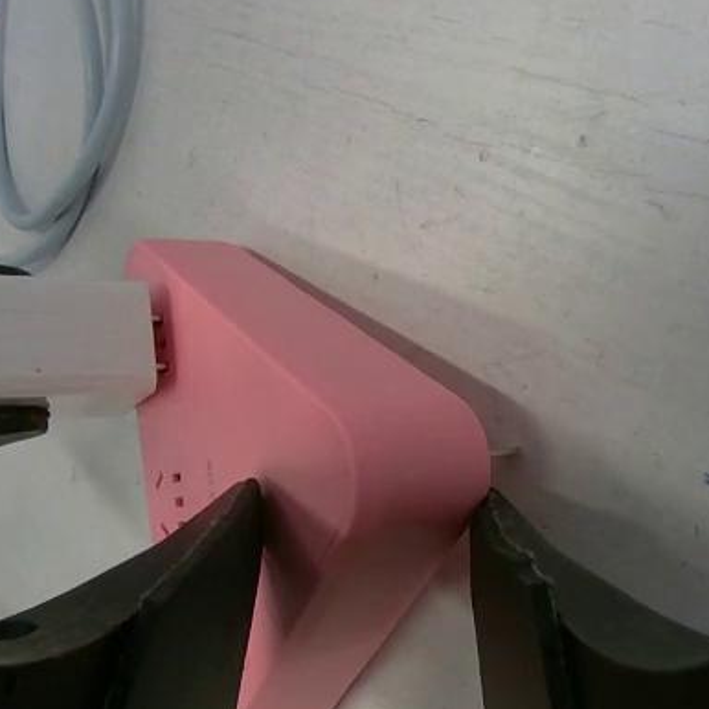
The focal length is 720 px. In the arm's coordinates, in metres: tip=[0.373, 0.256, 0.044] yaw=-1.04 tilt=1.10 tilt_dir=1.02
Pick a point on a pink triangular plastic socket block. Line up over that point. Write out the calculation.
Pink triangular plastic socket block: at (278, 393)
Spot straight below the gripper: (368, 502)
Gap right in the picture ≈ -0.003 m
Gap up in the picture ≈ 0.021 m
Picture right, in the arm's axes = (cos(yaw), sin(yaw)) = (cos(-1.04), sin(-1.04)) = (0.506, -0.862)
Picture up, in the arm's axes = (-sin(yaw), cos(yaw)) = (0.862, 0.506)
Move = gap right * picture right + gap up * picture up = -0.003 * (0.506, -0.862) + 0.021 * (0.862, 0.506) = (0.017, 0.013) m
Goal = tip + move = (0.373, 0.256) + (0.017, 0.013) = (0.390, 0.269) m
Distance to move = sqrt(0.017^2 + 0.013^2) = 0.021 m
Lined up before moving (within 0.02 m)? 0.021 >= 0.02, so no
